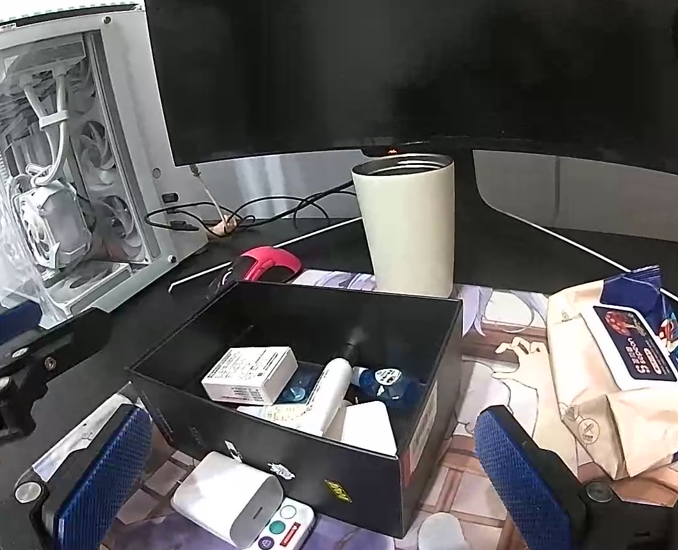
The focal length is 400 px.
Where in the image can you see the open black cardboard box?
(296,359)

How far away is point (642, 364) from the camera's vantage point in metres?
0.184

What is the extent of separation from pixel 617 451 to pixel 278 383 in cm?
21.7

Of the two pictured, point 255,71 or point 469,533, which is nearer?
point 469,533

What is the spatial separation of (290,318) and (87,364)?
25.3 centimetres

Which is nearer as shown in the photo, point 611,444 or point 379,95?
point 611,444

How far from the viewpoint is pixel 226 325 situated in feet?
0.958

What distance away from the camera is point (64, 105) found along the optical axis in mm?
362

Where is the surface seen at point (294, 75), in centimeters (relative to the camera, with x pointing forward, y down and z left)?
(35.9, -20.3, 4.2)

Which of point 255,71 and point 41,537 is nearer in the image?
point 41,537

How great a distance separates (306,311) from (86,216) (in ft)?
1.617

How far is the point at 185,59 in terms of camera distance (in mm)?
401

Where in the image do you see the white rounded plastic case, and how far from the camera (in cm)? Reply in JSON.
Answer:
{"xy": [241, 506], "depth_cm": 16.0}

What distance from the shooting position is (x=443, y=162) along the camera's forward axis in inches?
12.52

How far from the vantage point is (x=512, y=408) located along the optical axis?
22.9 cm

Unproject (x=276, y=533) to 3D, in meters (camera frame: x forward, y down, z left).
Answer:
(0.170, 0.134, 0.031)

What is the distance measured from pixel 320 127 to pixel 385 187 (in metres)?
0.135

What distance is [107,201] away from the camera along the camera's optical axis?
0.512m

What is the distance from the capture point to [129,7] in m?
0.422
